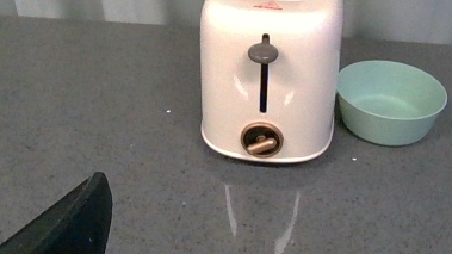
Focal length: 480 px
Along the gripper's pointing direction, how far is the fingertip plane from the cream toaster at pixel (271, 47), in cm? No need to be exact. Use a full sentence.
Measured along the approach axis, the fingertips are short of the cream toaster at pixel (271, 47) by 26 cm.
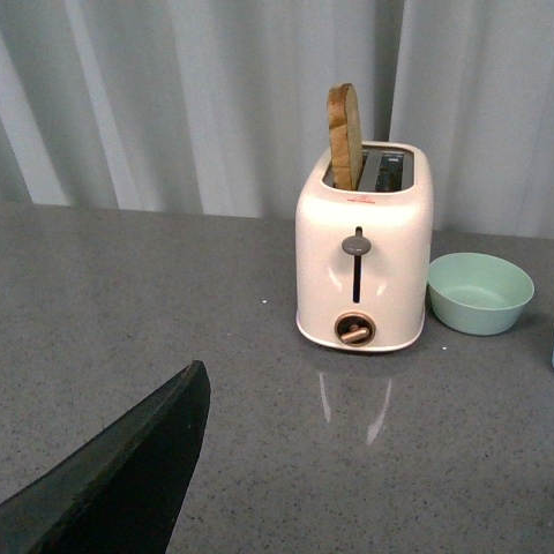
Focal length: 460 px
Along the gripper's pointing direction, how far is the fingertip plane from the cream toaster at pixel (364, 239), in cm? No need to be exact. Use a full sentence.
Measured along the approach axis, the fingertips are short of the cream toaster at pixel (364, 239) by 26 cm.
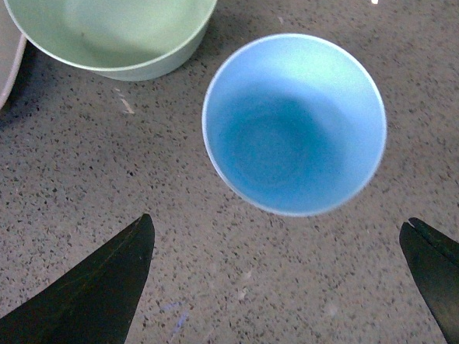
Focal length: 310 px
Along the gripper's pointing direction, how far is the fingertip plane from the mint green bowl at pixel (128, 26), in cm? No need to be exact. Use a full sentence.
Measured along the approach axis, the fingertips are short of the mint green bowl at pixel (128, 26) by 15 cm.
